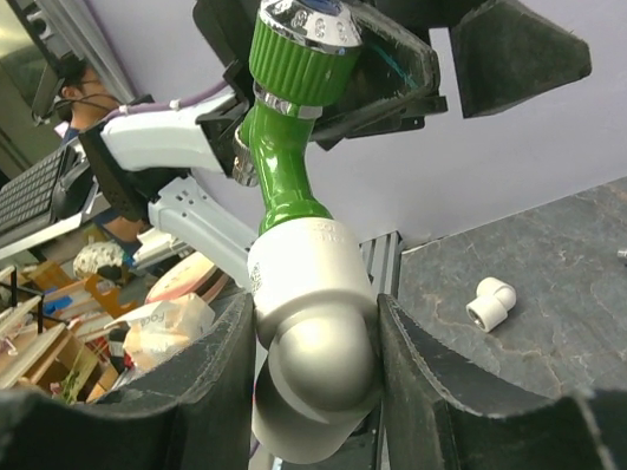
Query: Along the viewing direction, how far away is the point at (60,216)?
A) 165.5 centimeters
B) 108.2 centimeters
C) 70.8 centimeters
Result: C)
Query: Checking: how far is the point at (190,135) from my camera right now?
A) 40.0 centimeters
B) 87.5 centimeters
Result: A)
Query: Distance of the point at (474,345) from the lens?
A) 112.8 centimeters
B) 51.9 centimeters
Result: B)
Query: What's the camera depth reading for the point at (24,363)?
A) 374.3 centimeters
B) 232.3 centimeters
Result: B)
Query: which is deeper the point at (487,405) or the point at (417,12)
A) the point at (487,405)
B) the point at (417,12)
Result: B)
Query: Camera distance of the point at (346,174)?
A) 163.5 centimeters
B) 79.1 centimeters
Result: B)
